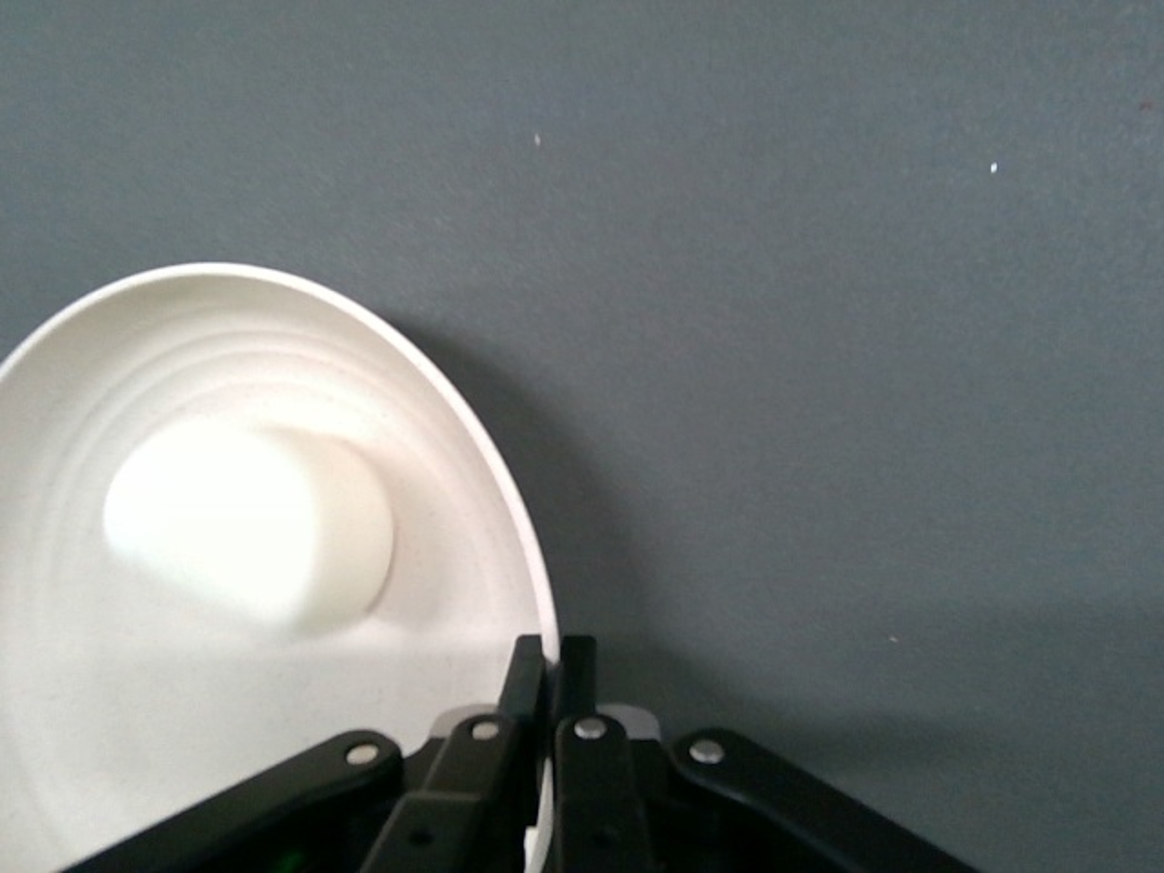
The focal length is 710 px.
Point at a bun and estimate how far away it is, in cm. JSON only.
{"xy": [248, 530], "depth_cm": 16.9}
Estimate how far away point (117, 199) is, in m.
0.214
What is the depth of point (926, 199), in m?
0.162
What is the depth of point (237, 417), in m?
0.200
